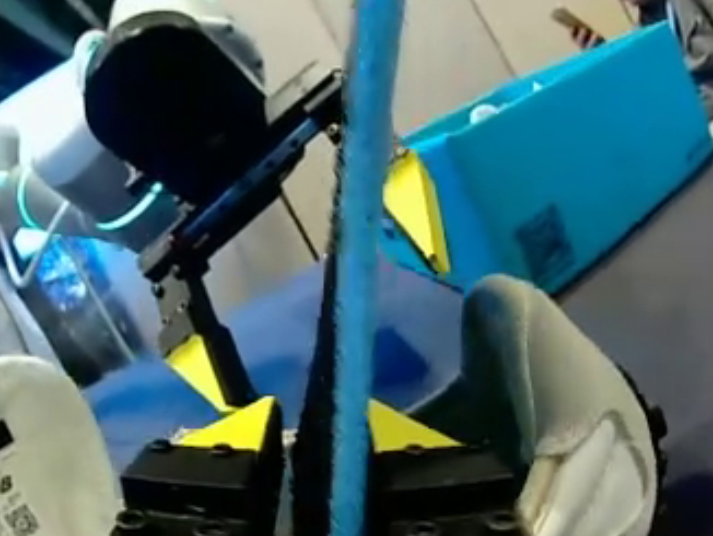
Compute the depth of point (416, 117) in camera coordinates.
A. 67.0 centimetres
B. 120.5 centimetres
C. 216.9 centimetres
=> C
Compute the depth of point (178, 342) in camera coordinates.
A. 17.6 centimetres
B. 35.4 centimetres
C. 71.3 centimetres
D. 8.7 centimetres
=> A
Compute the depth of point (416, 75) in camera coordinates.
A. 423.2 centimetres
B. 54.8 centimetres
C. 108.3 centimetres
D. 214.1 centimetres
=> D
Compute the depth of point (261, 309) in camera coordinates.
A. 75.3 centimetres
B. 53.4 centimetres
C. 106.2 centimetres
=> A
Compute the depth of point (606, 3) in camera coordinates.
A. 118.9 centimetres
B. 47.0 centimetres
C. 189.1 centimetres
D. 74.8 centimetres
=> C
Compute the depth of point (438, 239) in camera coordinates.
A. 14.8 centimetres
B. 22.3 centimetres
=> A
